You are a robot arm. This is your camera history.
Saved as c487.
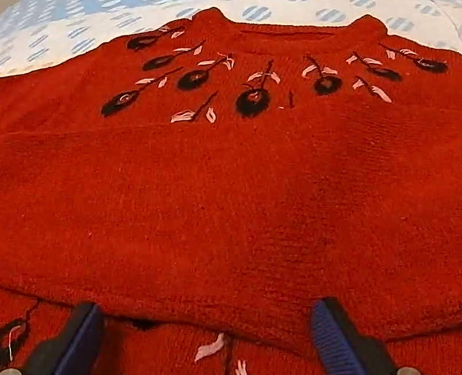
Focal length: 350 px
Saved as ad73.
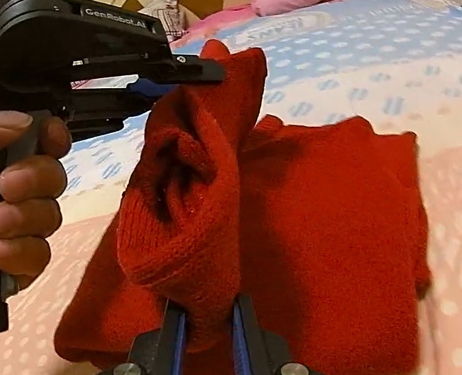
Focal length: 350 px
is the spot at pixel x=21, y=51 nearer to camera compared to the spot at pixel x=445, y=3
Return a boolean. True
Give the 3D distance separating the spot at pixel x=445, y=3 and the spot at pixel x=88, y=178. Around 88.1 centimeters.
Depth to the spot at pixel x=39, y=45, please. Around 10.8 centimeters.
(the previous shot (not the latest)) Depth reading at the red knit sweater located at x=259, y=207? Around 13.4 centimeters.
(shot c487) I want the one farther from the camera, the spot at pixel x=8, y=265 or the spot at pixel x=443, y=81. The spot at pixel x=443, y=81.
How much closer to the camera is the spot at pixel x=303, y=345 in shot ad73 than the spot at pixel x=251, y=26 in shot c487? 14.7 centimeters.
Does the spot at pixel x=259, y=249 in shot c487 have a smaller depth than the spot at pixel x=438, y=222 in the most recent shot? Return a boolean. True
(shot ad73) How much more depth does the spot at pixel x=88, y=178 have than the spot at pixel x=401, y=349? Around 32.5 centimeters.
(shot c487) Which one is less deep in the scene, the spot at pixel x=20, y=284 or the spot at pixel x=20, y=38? The spot at pixel x=20, y=284.
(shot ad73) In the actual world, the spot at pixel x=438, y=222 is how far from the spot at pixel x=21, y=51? Around 23.3 centimeters.
